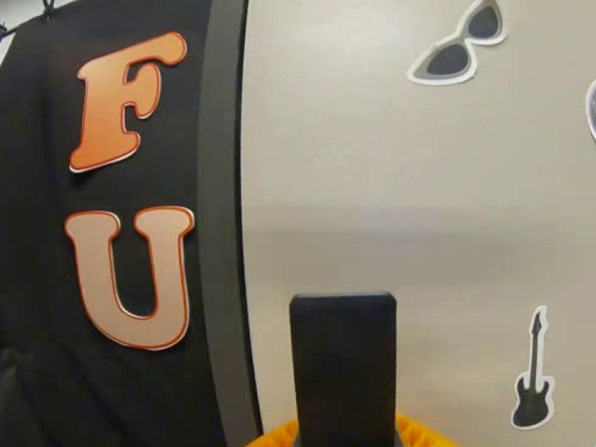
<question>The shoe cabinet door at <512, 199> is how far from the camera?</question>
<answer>12.7 centimeters</answer>
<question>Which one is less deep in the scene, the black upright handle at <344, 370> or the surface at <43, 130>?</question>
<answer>the black upright handle at <344, 370></answer>
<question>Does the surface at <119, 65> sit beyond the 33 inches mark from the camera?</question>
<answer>no</answer>
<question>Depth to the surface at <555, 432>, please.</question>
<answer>12.3 centimeters</answer>
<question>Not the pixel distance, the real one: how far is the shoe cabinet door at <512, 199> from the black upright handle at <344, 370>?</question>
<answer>8.8 centimeters</answer>
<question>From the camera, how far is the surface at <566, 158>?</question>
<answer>12.4 centimeters</answer>
